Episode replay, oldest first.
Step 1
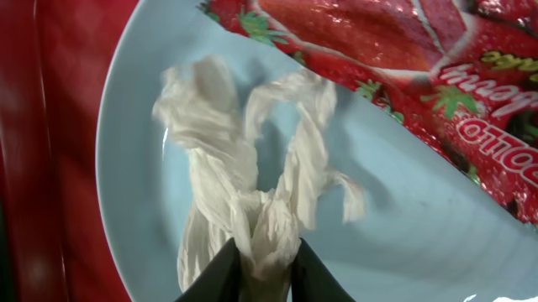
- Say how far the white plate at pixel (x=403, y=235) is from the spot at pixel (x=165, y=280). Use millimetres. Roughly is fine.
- approx. 91 mm
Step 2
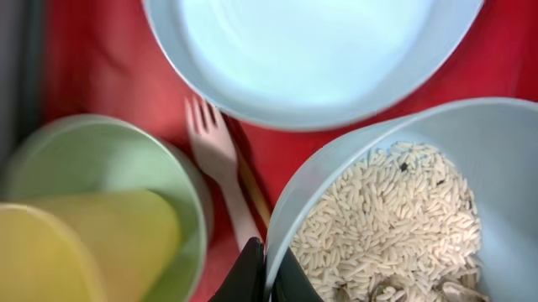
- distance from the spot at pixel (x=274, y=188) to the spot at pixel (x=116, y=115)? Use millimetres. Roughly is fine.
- approx. 118 mm
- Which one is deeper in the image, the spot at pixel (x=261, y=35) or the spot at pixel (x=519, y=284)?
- the spot at pixel (x=261, y=35)
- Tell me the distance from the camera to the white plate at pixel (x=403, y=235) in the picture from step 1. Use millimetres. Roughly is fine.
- approx. 93 mm
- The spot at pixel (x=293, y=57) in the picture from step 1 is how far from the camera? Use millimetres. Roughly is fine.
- approx. 84 mm
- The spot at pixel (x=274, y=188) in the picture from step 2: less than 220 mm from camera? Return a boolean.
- true
